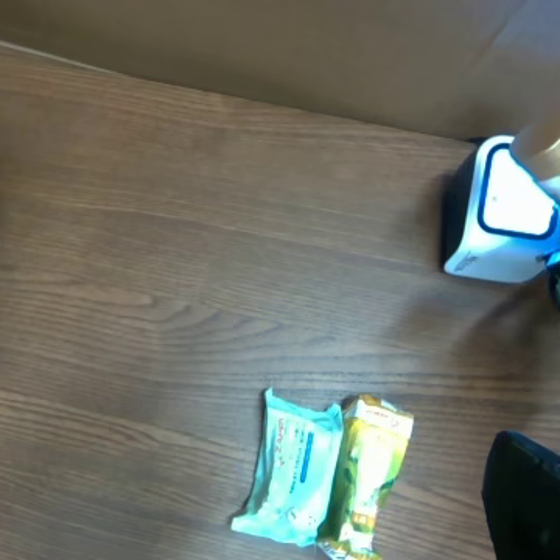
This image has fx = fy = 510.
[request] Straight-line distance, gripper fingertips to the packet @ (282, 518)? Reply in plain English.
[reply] The straight-line distance between the gripper tips and the packet @ (282, 518) is 37.9cm.
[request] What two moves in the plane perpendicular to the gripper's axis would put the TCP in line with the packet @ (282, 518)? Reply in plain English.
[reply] To line the gripper up with the packet @ (282, 518) in its own frame, it should move 6.1cm right and 29.8cm down.
